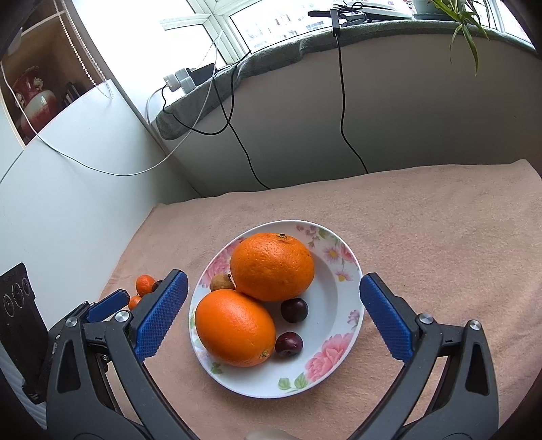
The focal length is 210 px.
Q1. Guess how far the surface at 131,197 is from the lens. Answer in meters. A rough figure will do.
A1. 0.45 m from the camera.

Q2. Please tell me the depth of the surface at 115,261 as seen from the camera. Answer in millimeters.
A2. Depth: 391 mm.

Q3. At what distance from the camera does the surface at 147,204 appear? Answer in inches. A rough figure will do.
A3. Around 19 in.

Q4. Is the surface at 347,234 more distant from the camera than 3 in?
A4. yes

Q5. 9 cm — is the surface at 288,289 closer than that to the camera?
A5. no

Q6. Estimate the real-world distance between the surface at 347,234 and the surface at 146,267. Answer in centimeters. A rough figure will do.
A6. Roughly 37 cm.

